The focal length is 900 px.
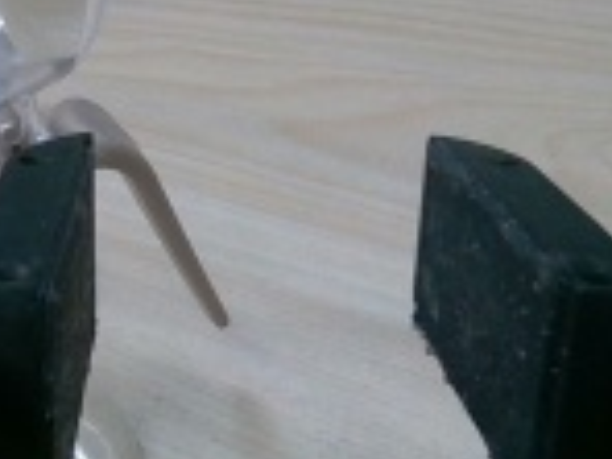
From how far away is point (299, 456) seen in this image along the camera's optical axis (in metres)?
0.205

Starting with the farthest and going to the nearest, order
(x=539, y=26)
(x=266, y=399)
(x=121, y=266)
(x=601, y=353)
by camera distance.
(x=539, y=26), (x=121, y=266), (x=266, y=399), (x=601, y=353)

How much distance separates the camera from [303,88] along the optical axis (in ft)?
0.930

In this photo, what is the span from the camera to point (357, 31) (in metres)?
0.299

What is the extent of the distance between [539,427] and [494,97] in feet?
0.654

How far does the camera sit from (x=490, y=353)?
0.089 metres

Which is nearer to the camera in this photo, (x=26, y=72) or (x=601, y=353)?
(x=601, y=353)

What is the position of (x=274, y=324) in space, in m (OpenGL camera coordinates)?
(-0.008, -0.023, -0.228)

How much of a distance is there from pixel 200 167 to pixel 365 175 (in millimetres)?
49

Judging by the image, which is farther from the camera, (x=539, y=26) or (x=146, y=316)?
(x=539, y=26)

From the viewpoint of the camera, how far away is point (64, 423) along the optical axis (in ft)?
0.261

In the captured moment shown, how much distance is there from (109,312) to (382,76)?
11.2 centimetres

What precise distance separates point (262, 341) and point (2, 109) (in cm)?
10.9

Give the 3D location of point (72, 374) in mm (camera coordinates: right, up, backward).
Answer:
(-22, -13, -82)

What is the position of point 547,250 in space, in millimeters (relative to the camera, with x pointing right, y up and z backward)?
(20, -2, -80)

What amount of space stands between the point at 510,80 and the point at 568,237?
0.198 m

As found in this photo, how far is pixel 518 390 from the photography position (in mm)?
83

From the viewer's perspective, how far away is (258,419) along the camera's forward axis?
212 mm

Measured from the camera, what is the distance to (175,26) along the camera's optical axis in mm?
317

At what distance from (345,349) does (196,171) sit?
7.7cm

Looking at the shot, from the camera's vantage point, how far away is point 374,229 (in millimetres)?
243

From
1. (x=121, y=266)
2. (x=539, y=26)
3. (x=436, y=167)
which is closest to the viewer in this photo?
(x=436, y=167)
